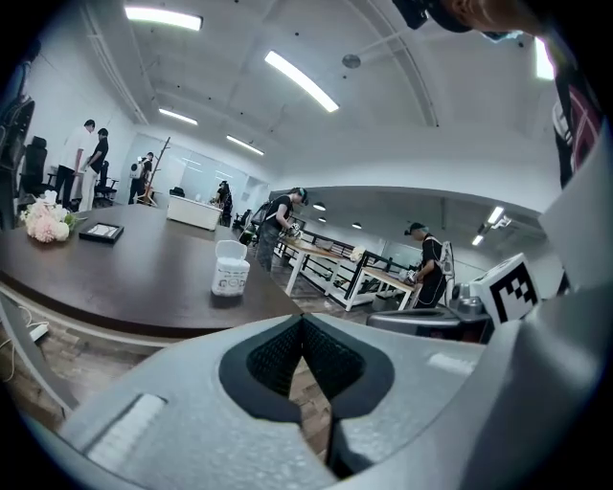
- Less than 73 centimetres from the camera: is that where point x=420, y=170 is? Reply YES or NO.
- NO.
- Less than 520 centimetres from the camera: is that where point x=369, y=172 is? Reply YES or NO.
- YES.
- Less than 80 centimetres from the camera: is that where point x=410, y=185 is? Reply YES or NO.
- NO.
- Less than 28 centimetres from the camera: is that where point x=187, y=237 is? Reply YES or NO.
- NO.
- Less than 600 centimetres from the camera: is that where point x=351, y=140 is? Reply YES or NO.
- YES.
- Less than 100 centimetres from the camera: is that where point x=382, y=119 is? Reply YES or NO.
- NO.
